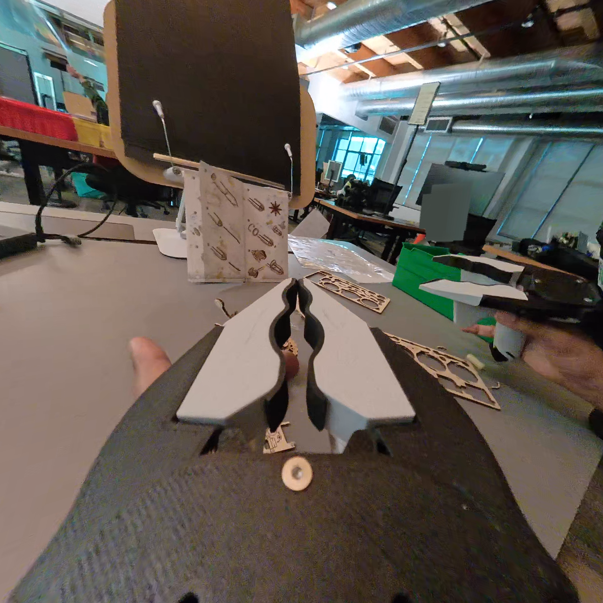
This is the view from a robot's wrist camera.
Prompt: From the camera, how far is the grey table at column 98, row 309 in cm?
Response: 27.6 cm

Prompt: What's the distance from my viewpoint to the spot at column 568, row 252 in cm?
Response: 122.7 cm

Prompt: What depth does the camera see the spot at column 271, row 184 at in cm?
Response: 46.1 cm

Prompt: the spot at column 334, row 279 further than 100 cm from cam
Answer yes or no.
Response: no

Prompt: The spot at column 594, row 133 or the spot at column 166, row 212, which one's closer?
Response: the spot at column 166, row 212

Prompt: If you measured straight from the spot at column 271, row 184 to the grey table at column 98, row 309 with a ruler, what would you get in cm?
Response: 33.4 cm

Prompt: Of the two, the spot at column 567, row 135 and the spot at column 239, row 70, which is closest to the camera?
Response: the spot at column 239, row 70

